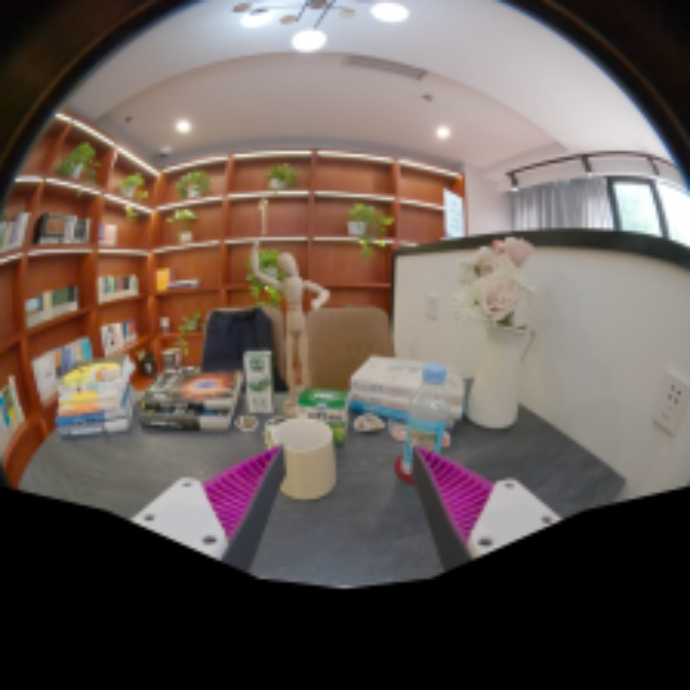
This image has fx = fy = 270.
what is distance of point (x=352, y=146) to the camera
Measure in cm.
205.8cm.
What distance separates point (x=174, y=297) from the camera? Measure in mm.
2291mm.
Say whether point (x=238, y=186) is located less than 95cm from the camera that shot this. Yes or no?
No.
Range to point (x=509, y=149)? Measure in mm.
1614mm.
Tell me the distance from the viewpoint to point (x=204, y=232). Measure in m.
2.156m.
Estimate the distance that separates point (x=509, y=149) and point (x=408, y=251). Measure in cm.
189.2cm.
